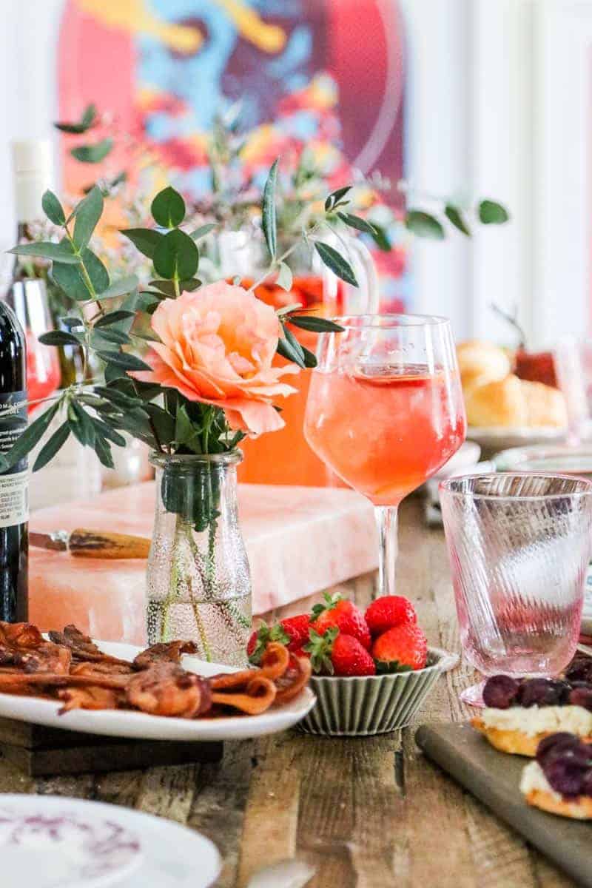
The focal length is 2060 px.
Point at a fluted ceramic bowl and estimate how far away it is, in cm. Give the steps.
Position in the image: (373, 698)
Endpoints: (298, 725), (456, 663)
Span in the image = √((456 − 298)² + (725 − 663)²) = 170 px
Physical span ≈ 10.2 cm
Depth = focal length × physical span / span in the image = 2060 × 10.2 / 170 = 123.6 cm
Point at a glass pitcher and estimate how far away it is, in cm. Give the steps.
Position in the image: (317, 298)
Endpoints: (285, 483), (306, 247)
Span in the image = √((306 − 285)² + (483 − 247)²) = 237 px
Physical span ≈ 21.0 cm
Depth = focal length × physical span / span in the image = 2060 × 21.0 / 237 = 182.5 cm
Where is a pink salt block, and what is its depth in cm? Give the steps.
Position in the image: (271, 537)
Endpoints: (29, 580), (373, 529)
Span in the image = √((373 − 29)² + (580 − 529)²) = 348 px
Physical span ≈ 27.1 cm
Depth = focal length × physical span / span in the image = 2060 × 27.1 / 348 = 160.4 cm
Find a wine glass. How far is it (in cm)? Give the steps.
Position in the image: (384, 410)
Endpoints: (382, 594), (390, 314)
Span in the image = √((390 − 382)² + (594 − 314)²) = 280 px
Physical span ≈ 18.7 cm
Depth = focal length × physical span / span in the image = 2060 × 18.7 / 280 = 137.6 cm
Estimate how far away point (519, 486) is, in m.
1.335
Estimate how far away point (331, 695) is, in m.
1.231
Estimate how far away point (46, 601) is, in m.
1.444
